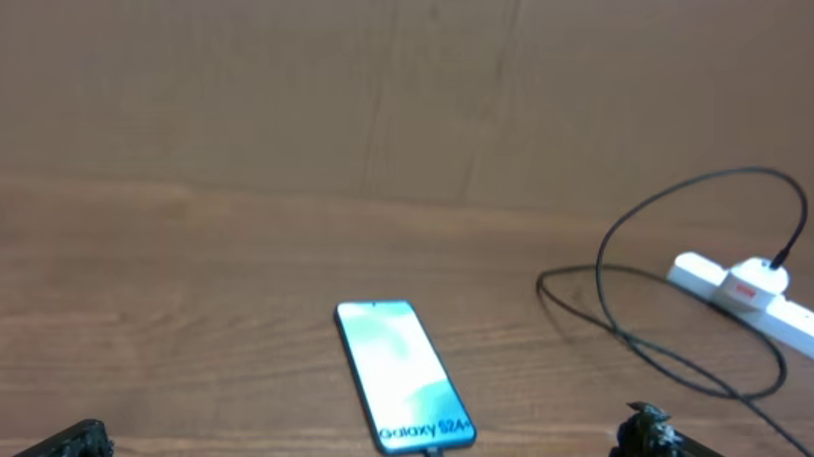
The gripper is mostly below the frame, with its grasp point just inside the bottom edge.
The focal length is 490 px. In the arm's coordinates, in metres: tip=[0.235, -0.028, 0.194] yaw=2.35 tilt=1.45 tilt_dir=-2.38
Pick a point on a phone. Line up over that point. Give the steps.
Phone: at (418, 416)
Where the gripper would land: below the image
Error right in the image: about 0.086 m
Error up in the image: about 0.182 m
Image right, in the arm's axes = (cos(yaw), sin(yaw)) = (cos(2.35), sin(2.35)) = (-0.703, 0.711)
Image up, in the arm's axes = (-sin(yaw), cos(yaw)) = (-0.711, -0.703)
Move = error right * image right + error up * image up = 0.086 * (-0.703, 0.711) + 0.182 * (-0.711, -0.703) = (-0.190, -0.067) m
Target = tip + move = (0.235, -0.028) + (-0.190, -0.067) = (0.045, -0.095) m
Length of the move = sqrt((-0.190)^2 + (-0.067)^2) = 0.201 m
Lined up before the move (within 0.02 m)? 0.201 >= 0.02, so no
